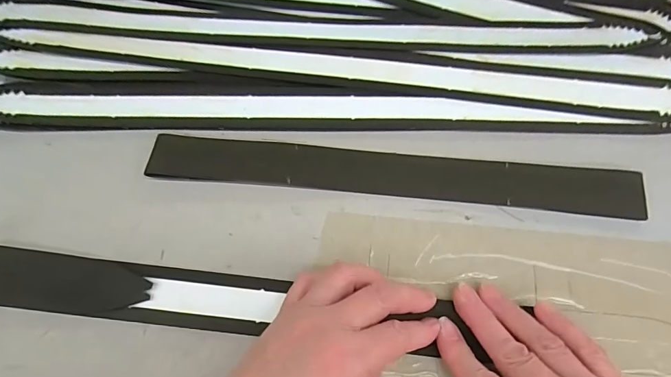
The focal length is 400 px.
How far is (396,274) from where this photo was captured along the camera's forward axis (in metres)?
0.267

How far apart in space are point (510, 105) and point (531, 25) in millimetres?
86

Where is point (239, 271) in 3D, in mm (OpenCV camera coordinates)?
(-63, 55, 267)

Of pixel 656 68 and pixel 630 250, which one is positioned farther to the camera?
pixel 656 68

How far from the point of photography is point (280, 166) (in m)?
0.295

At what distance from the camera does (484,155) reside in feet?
0.994

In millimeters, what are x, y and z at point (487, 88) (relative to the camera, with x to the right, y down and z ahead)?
(122, -79, 317)

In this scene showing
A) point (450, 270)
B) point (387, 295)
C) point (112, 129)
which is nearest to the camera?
point (387, 295)

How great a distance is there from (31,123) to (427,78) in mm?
298

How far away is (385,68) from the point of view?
326 millimetres

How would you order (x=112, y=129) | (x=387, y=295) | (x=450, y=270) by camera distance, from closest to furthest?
(x=387, y=295) < (x=450, y=270) < (x=112, y=129)

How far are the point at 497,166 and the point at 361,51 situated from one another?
14.4 cm

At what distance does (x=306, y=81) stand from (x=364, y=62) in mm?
50

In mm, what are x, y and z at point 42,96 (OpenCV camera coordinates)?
(-222, -69, 318)

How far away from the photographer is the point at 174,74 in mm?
324

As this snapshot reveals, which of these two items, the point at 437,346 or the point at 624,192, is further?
the point at 624,192

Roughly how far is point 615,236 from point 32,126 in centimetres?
42.8

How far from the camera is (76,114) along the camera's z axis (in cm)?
30.8

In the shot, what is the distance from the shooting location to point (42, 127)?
11.98 inches

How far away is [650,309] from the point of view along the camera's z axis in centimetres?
25.6

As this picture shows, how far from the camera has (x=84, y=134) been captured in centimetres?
30.3

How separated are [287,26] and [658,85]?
1.007ft
